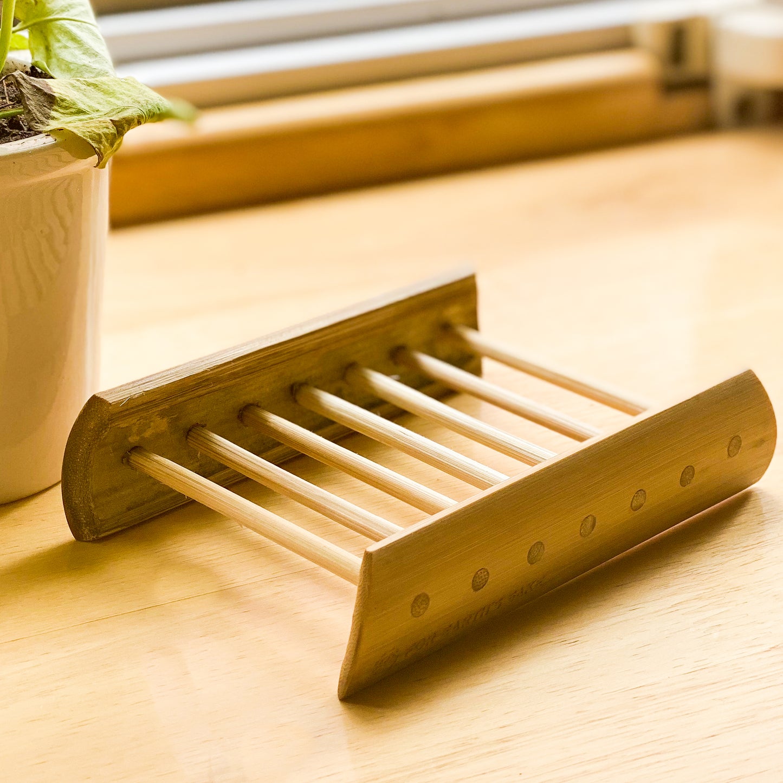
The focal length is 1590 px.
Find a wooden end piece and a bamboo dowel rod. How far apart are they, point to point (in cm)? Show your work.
Wooden end piece: at (552, 524), depth ≈ 29.5 cm
Bamboo dowel rod: at (246, 515), depth ≈ 30.4 cm
Difference in the image plane ≈ 5.7 cm
Depth difference = 30.4 - 29.5 = 0.9 cm
Straight-line distance = sqrt(difference in the image plane^2 + depth difference^2) = sqrt(5.7^2 + 0.9^2) = 5.8 cm
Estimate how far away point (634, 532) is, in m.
0.31
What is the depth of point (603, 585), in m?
0.31
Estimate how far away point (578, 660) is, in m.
0.29
